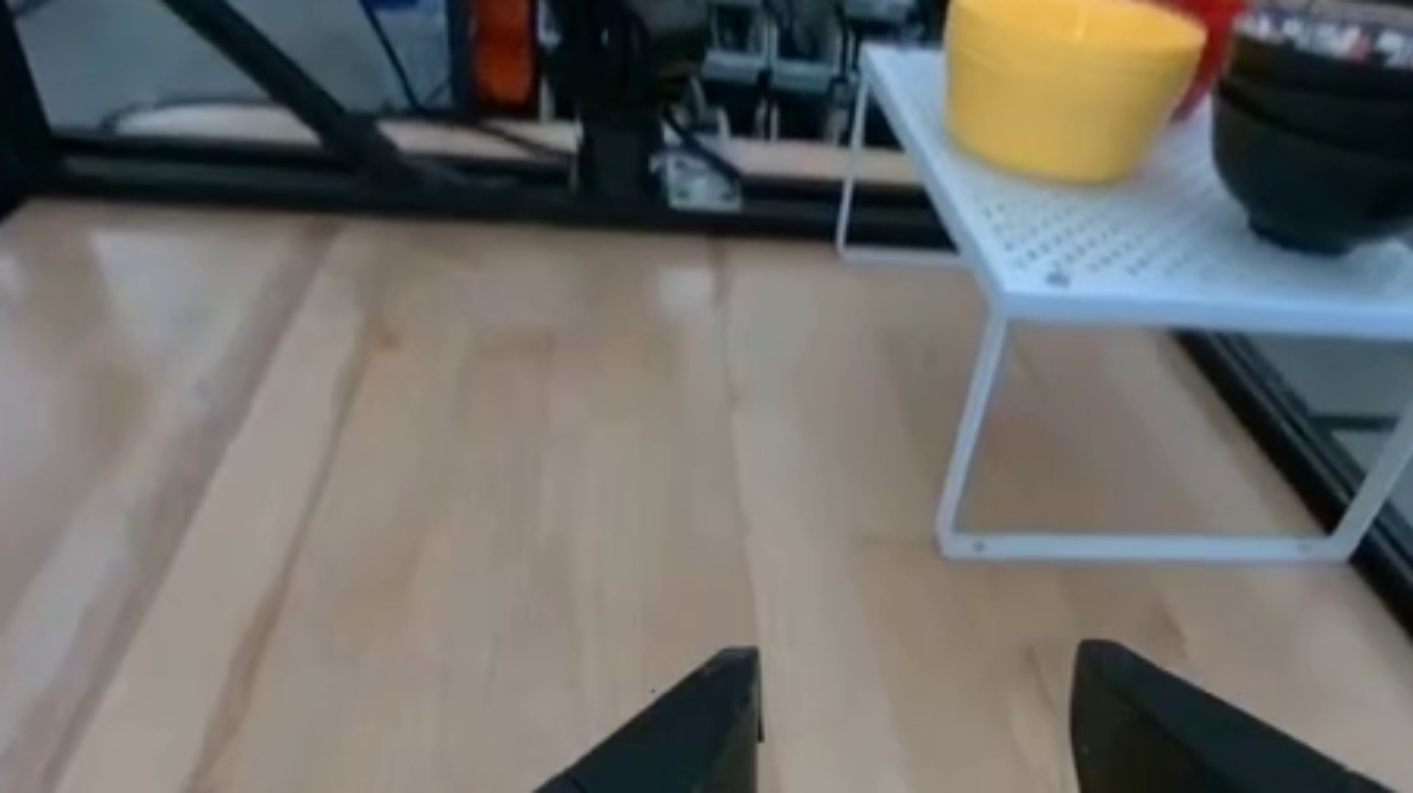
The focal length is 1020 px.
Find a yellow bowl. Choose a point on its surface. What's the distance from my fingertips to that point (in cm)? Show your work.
Where the fingertips would meet: at (909, 679), depth ≈ 10.9 cm
Yellow bowl: at (1073, 54), depth ≈ 42.6 cm
Forward = object depth − fingertip depth = 42.6 − 10.9 = 31.7 cm
Right of the fingertips ≈ 10.0 cm
Down from the fingertips ≈ -20.9 cm
Straight-line distance = √(forward² + right² + down²) = √(31.7² + 10.0² + (-20.9)²) = 39.3 cm
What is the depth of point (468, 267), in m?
0.626
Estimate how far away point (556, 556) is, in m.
0.437
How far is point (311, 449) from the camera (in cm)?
47.2
